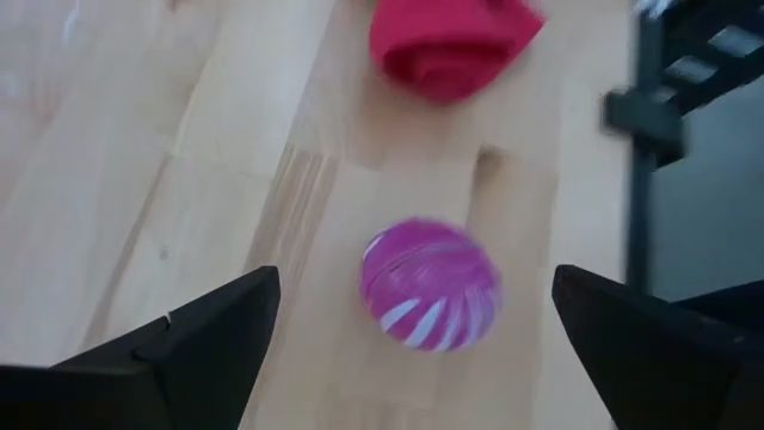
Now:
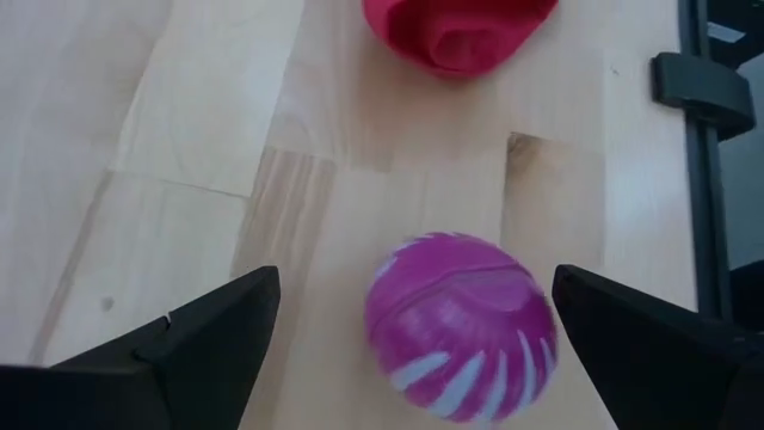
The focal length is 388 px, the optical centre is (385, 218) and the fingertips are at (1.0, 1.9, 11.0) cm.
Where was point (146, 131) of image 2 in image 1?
[197, 125]
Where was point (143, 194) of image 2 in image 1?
[193, 173]
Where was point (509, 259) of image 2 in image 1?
[466, 240]
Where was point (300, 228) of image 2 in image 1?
[308, 210]
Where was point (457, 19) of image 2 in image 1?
[437, 62]
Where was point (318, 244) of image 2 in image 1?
[320, 224]
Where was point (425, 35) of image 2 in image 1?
[413, 71]
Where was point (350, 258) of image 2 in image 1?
[345, 236]
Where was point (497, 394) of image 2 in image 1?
[453, 328]
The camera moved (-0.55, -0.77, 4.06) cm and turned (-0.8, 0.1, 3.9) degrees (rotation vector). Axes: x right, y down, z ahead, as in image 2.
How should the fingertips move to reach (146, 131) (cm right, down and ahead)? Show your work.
Match in image 1: (197, 125)
Lens distortion: small
With the camera's turn undone = (197, 125) rotated by (0.8, -0.1, -3.9) degrees = (189, 132)
Shift in x = 189 − 146 = 43 px
Pixels from centre = 189 − 385 = -196 px
Depth = (focal length × move right − pixels from centre × move ahead) ÷ shift = (388 × (-0.55) − (-196) × 4.06) ÷ 43 = (-213.4 − (-795.76)) ÷ 43 = 582.36 ÷ 43 = 13.5 cm
Right of the camera = (x − centre x) × depth ÷ focal length = (146 − 385) × 13.5 ÷ 388 = -8.3 cm
Down from the camera = (y − centre y) × depth ÷ focal length = (131 − 218) × 13.5 ÷ 388 = -3.0 cm
Offset = (right, down, depth) − fingertips = (-8.3, -3.0, 13.5) − (1.0, 1.9, 11.0) = (-9.3, -4.9, 2.5) cm
Between the fingers? no
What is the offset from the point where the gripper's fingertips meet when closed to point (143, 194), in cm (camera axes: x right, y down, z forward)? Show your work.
Match in image 1: (193, 173)
Lens distortion: small
With the camera's turn undone = (193, 173) rotated by (0.8, -0.1, -3.9) degrees = (189, 181)
Shift in x = 189 − 143 = 46 px
Pixels from centre = 189 − 385 = -196 px
Depth = (focal length × move right − pixels from centre × move ahead) ÷ shift = (388 × (-0.55) − (-196) × 4.06) ÷ 46 = (-213.4 − (-795.76)) ÷ 46 = 582.36 ÷ 46 = 12.7 cm
Right of the camera = (x − centre x) × depth ÷ focal length = (143 − 385) × 12.7 ÷ 388 = -7.9 cm
Down from the camera = (y − centre y) × depth ÷ focal length = (194 − 218) × 12.7 ÷ 388 = -0.8 cm
Offset = (right, down, depth) − fingertips = (-7.9, -0.8, 12.7) − (1.0, 1.9, 11.0) = (-8.9, -2.7, 1.7) cm
Between the fingers? no
